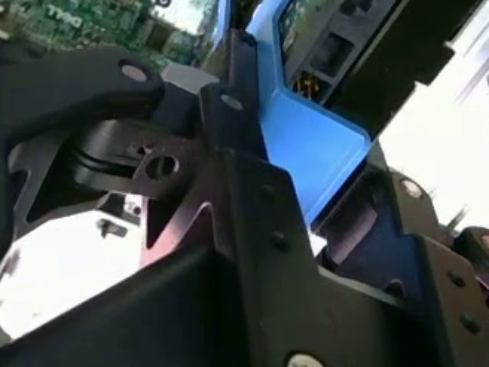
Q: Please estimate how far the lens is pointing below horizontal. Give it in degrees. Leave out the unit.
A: 54
